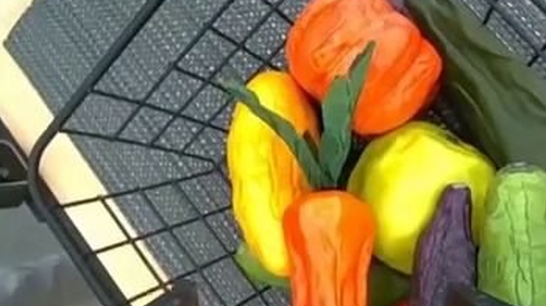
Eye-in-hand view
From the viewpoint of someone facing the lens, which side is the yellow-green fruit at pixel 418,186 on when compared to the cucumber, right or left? Right.
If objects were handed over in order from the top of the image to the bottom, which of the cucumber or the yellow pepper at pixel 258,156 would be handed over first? The yellow pepper.
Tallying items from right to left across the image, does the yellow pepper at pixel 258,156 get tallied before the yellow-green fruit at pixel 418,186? No.
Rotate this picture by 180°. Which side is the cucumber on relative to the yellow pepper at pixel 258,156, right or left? Left.
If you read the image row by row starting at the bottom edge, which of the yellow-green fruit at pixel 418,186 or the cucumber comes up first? The cucumber.
